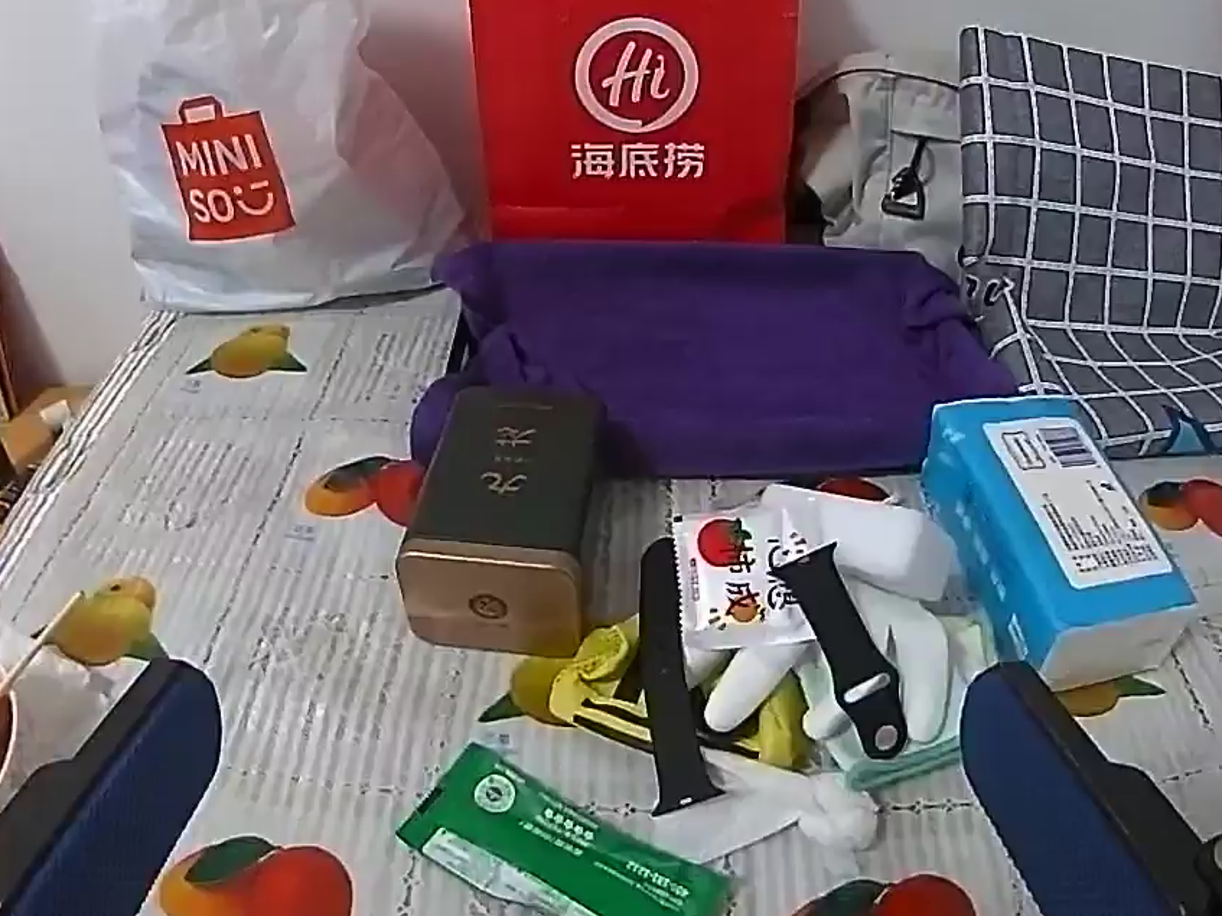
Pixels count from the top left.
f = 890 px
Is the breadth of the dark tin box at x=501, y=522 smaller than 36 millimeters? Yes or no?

no

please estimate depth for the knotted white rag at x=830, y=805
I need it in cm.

I'd say 31.4 centimeters.

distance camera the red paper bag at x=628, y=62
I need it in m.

Maybe 0.577 meters.

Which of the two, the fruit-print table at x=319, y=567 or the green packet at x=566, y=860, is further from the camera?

The fruit-print table sits farther back.

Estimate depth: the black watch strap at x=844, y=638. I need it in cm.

I'd estimate 33.7 centimeters.

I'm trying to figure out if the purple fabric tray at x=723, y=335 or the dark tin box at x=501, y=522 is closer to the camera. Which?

That would be the dark tin box.

